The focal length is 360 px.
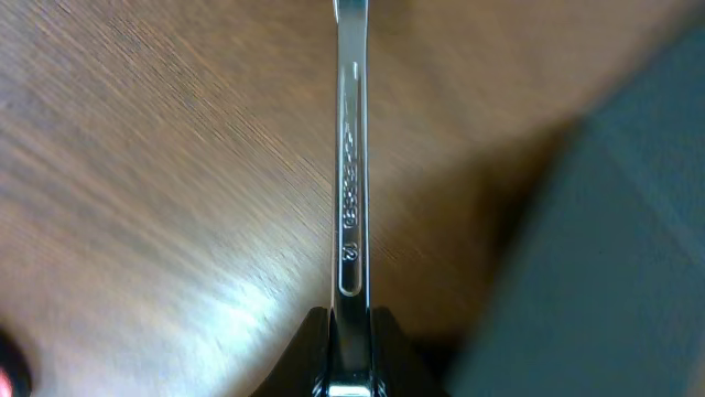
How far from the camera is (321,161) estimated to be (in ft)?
0.522

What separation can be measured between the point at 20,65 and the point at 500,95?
187 millimetres

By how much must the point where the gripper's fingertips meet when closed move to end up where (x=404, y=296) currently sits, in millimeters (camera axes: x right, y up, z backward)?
(30, -21, -105)

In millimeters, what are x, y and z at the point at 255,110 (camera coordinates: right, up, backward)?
(-40, 36, -145)

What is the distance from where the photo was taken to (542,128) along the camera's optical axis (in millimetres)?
171

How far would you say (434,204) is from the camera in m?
0.179

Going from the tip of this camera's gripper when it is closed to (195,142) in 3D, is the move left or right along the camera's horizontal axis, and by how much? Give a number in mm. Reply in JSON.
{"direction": "left", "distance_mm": 64}

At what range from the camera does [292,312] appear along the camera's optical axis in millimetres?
192

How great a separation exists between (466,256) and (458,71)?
9.8 cm

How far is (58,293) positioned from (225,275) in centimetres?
7.5

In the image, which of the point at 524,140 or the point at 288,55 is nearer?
the point at 288,55

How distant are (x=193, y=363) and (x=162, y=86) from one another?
0.147 meters

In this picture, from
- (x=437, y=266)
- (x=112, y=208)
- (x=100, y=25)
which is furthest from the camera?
(x=437, y=266)

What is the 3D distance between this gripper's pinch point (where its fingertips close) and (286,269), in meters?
0.091

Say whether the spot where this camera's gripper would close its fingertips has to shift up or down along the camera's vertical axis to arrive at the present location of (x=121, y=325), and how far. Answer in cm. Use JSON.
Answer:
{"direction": "down", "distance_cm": 3.0}

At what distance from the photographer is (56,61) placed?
0.126 metres

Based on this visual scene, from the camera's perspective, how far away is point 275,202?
164 mm

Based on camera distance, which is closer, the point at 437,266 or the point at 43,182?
the point at 43,182

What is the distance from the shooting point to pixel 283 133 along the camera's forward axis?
0.151m

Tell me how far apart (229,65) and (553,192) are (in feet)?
0.551

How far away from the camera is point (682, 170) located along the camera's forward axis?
197 mm

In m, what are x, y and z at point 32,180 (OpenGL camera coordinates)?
(-0.129, 0.008, -0.142)

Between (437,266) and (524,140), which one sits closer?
(524,140)

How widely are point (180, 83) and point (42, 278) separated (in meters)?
0.112

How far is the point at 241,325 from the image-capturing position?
191mm

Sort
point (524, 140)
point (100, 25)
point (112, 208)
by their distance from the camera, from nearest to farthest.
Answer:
point (100, 25) < point (112, 208) < point (524, 140)

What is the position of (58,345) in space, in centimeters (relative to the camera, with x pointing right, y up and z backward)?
(-14.7, -7.3, -17.7)
